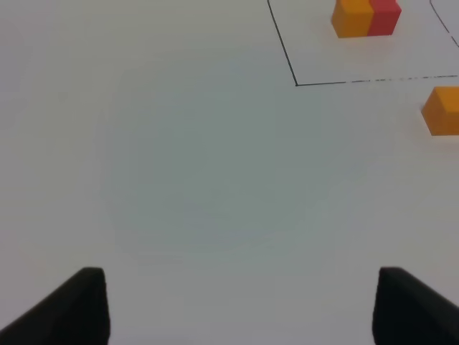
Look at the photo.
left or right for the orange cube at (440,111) right
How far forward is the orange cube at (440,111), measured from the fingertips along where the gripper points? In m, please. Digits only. 0.359
